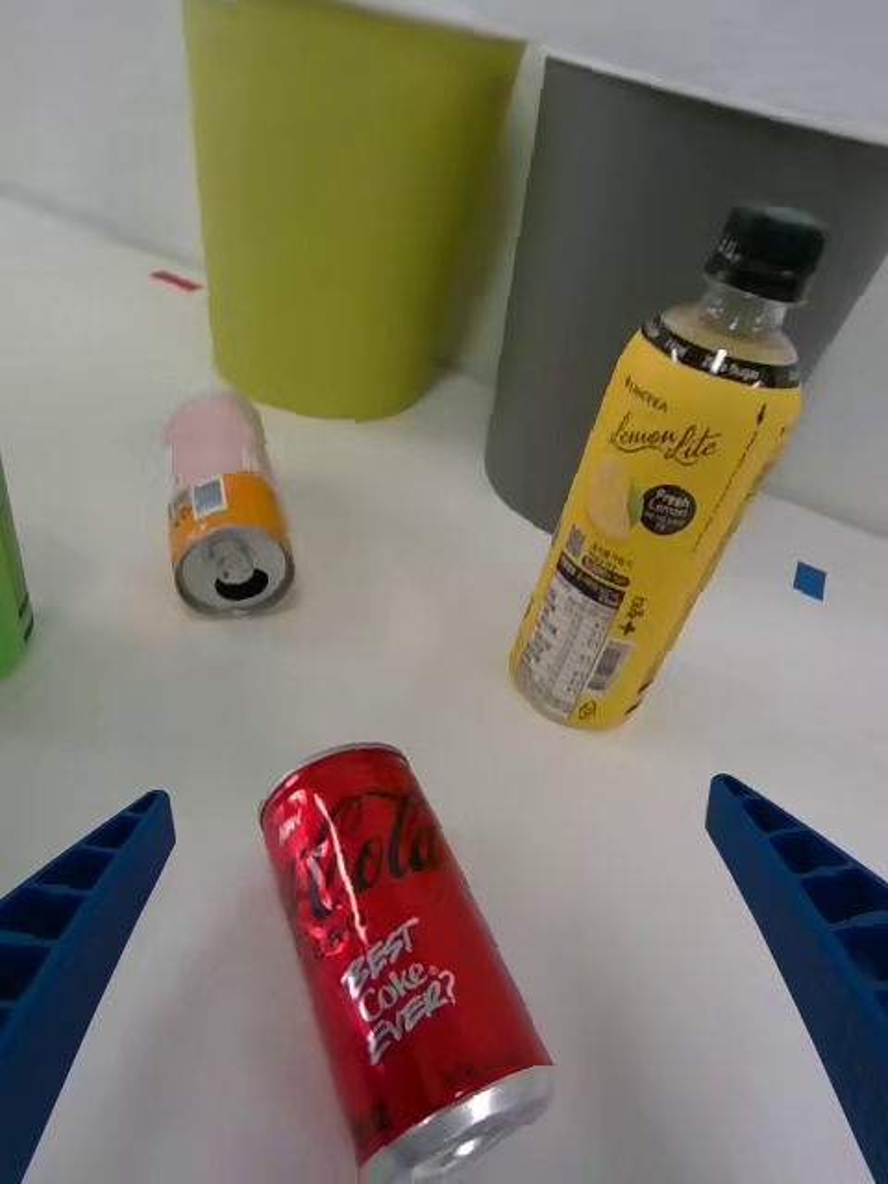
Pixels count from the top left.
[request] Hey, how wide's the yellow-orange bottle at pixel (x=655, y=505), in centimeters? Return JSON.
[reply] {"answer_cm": 5.9}
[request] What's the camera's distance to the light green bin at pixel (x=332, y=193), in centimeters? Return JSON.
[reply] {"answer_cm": 40.9}
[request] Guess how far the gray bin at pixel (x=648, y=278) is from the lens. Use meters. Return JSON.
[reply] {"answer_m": 0.338}
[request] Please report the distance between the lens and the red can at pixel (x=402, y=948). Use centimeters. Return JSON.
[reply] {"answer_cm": 18.2}
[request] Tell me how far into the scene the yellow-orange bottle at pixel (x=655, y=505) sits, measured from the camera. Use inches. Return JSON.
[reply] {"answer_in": 9.8}
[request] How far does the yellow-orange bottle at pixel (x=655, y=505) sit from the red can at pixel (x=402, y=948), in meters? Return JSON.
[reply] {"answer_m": 0.161}
